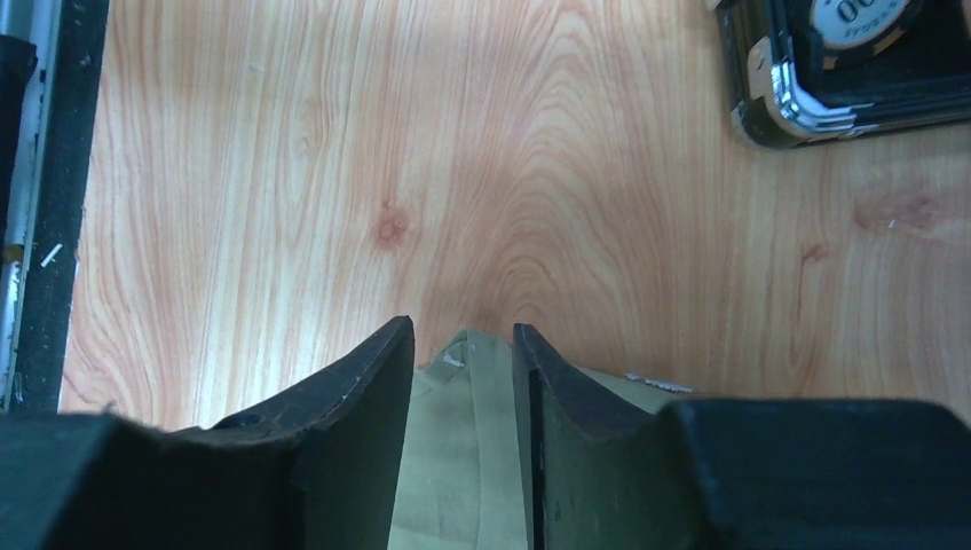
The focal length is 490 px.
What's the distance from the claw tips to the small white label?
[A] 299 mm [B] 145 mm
B

